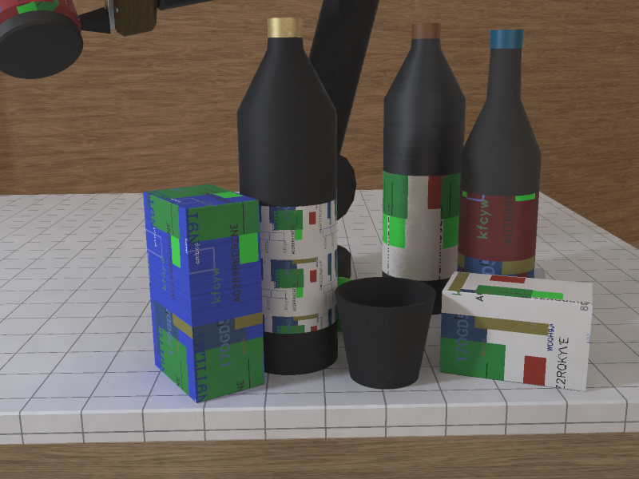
The z-distance from the camera to the box at pixel (517, 330) is 64 centimeters.
Of the point at (632, 443) and the bottle at pixel (422, 165), the lower depth value goes to the bottle at pixel (422, 165).
From the camera, the point at (414, 136) is more distant than the point at (249, 327) by 14 centimeters.
Given the point at (232, 186) and the point at (189, 227), the farther one from the lens is the point at (232, 186).
Measured from the camera, the point at (585, 289) is 65 centimeters away.
